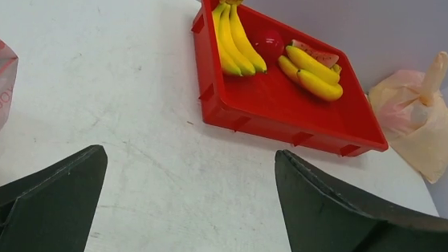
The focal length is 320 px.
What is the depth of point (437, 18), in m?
0.760
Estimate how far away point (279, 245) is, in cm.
48.5
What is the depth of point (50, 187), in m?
0.099
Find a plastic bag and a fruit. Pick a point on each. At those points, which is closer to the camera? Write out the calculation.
Plastic bag: at (416, 120), depth ≈ 79.9 cm
Fruit: at (302, 60), depth ≈ 70.7 cm
Comparison: 70.7 < 79.9
Closer: fruit
